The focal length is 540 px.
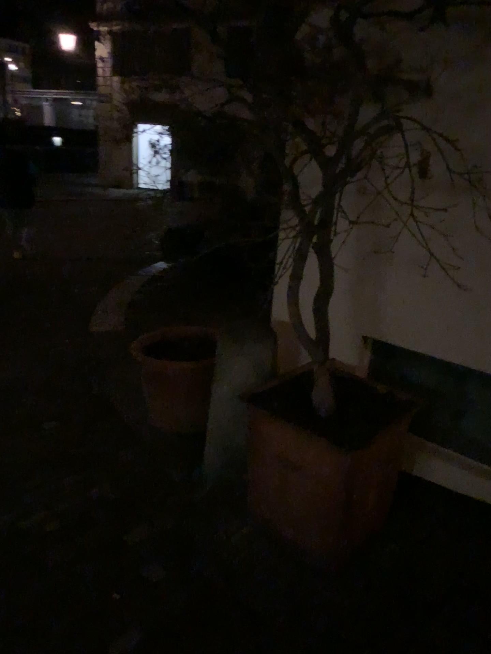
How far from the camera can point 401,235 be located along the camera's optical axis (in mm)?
2033

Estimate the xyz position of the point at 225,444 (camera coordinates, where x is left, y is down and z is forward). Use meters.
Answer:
(0.08, 0.54, 2.35)

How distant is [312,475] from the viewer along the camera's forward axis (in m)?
1.82

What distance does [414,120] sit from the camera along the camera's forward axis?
4.43 feet

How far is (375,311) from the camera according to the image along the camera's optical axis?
231 cm

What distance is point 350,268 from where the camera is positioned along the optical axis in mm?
2305

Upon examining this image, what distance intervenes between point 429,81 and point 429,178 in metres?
0.44

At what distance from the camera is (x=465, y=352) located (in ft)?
6.75

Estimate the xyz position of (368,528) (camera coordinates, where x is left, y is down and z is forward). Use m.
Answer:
(-0.47, 0.80, 2.07)

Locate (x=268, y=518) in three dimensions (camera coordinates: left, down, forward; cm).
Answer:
(-9, 78, 210)

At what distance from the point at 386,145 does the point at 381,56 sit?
389mm

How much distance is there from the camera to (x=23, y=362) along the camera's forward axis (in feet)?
12.7

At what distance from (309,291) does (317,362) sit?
2.38 feet

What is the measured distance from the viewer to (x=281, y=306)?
258cm

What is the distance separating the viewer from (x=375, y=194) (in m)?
1.48
